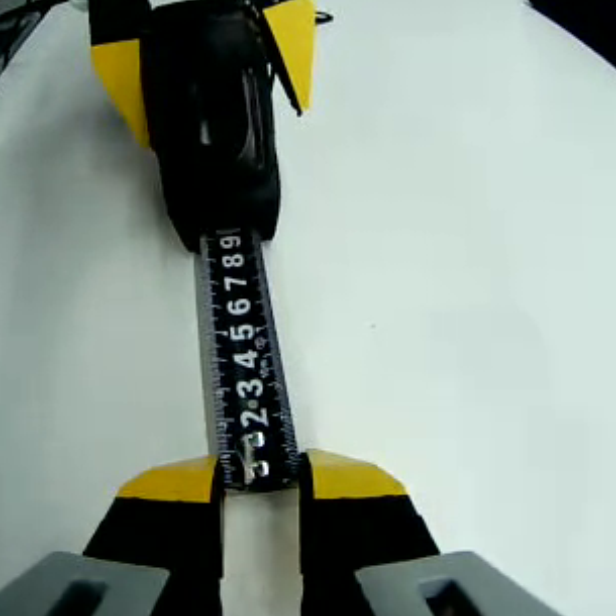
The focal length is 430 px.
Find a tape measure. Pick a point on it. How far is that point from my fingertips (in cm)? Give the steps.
Where the fingertips would meet: at (260, 451), depth: about 12.5 cm
Tape measure: at (253, 425), depth: about 12.1 cm
Forward = object depth - fingertip depth = 12.1 - 12.5 = -0.4 cm
Right of the fingertips: about -0.2 cm
Down from the fingertips: about -1.1 cm
Total distance = sqrt(forward^2 + right^2 + down^2) = sqrt((-0.4)^2 + (-0.2)^2 + (-1.1)^2) = 1.2 cm
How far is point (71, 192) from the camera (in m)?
0.206
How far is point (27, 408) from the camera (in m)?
0.138
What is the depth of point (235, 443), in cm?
11.7
